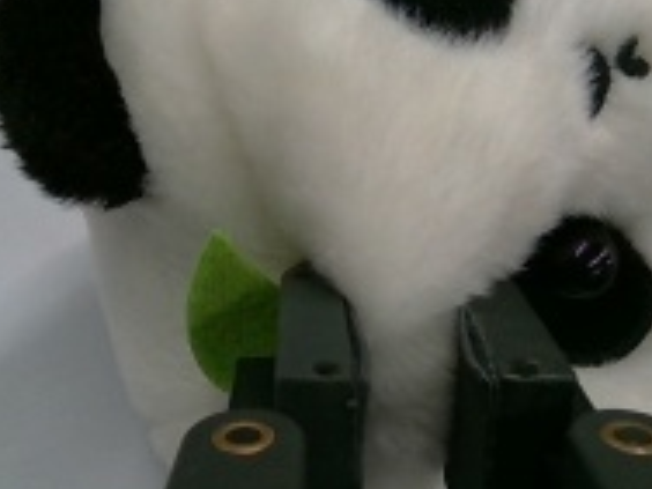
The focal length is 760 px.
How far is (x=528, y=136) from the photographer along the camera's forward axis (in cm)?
9.4

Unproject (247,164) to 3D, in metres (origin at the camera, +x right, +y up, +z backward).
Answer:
(-0.010, 0.010, -0.099)

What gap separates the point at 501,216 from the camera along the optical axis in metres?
0.094

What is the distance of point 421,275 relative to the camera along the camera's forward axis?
0.307 feet

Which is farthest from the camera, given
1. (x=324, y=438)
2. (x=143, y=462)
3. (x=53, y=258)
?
(x=53, y=258)

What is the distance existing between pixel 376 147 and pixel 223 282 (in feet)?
0.090

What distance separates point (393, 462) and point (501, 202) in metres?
0.036

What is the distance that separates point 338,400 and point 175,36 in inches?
1.99

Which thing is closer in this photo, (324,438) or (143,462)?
(324,438)

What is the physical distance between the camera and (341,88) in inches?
3.90

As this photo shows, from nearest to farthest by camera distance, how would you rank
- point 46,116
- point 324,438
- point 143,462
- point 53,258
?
1. point 324,438
2. point 46,116
3. point 143,462
4. point 53,258

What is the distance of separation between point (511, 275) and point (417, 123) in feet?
0.079

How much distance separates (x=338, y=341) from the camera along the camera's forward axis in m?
0.083

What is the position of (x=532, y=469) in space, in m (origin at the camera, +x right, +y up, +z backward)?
(0.021, -0.023, -0.076)

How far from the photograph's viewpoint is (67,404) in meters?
0.150

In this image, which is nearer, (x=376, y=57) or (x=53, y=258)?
(x=376, y=57)

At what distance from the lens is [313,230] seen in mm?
96

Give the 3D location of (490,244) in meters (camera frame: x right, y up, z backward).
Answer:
(0.021, 0.000, -0.095)

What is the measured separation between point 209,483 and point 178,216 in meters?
0.049

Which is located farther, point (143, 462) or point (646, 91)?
point (143, 462)

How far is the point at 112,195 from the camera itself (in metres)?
0.101

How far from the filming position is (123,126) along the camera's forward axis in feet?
0.326

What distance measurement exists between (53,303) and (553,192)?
111mm
